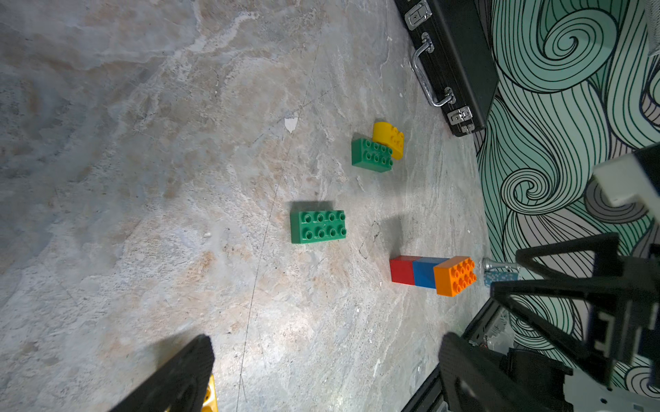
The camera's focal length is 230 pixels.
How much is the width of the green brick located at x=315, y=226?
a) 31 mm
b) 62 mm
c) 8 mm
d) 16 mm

a)

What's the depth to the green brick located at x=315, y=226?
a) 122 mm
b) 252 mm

b)

